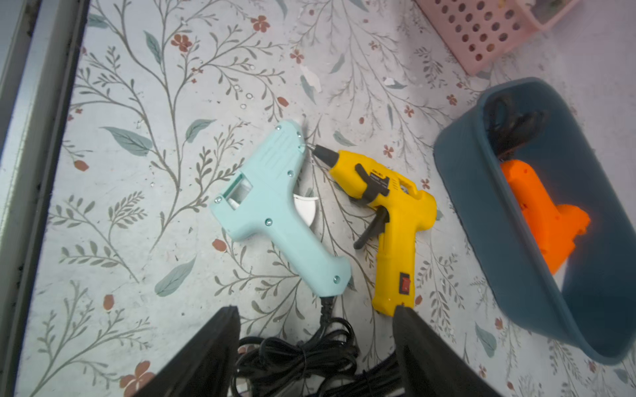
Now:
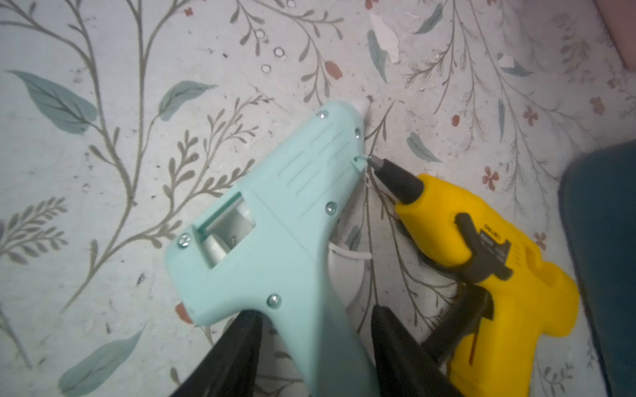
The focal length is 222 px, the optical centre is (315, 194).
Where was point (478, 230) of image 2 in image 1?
[368, 172]
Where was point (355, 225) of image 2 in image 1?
[309, 187]
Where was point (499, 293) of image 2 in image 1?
[389, 206]
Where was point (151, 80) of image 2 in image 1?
[178, 121]
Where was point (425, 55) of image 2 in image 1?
[337, 85]
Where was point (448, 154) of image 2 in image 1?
[359, 140]
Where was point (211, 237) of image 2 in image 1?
[230, 199]
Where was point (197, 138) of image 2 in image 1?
[209, 150]
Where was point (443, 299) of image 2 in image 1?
[368, 223]
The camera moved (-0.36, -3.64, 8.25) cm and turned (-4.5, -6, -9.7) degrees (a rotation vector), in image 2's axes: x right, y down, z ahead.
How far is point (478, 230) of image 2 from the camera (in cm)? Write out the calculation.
Same point in image 1: (368, 172)
Lens distortion: small
Corrected for the turn = (368, 172) rotated by (4.5, 6, 9.7) degrees = (398, 165)
Disparity in x = 398 - 478 = -80 px
Pixels from centre = 398 - 315 = 83 px
Depth = (focal length × move right - pixels from centre × move ahead) / disparity = (222 × (-0.36) - 83 × 8.25) / (-80) = (-79.92 - 684.75) / (-80) = -764.67 / (-80) = 9.6 cm
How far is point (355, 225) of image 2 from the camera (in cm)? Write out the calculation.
Same point in image 1: (309, 187)
Lens distortion: small
Corrected for the turn = (309, 187) rotated by (4.5, 6, 9.7) degrees = (335, 171)
Disparity in y = 171 - 225 = -54 px
Pixels from centre = 171 - 194 = -23 px
Depth = (focal length × move down - pixels from centre × move ahead) / disparity = (222 × (-3.64) - (-23) × 8.25) / (-54) = (-808.08 - (-189.75)) / (-54) = -618.33 / (-54) = 11.5 cm
